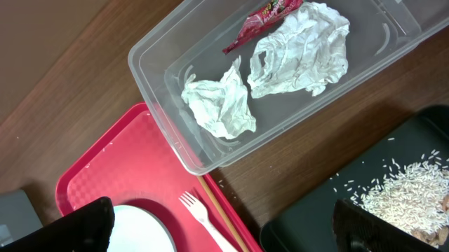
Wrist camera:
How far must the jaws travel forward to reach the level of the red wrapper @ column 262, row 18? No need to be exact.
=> About 28 centimetres
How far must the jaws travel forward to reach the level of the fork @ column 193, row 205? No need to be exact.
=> About 20 centimetres
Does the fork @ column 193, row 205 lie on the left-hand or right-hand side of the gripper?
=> Left
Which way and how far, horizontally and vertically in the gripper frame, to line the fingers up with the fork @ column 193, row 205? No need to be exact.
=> Left: 5 centimetres, down: 20 centimetres
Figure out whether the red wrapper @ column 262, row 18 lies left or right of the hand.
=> Right
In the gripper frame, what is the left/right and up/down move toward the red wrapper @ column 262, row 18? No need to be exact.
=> Right: 5 centimetres, up: 8 centimetres
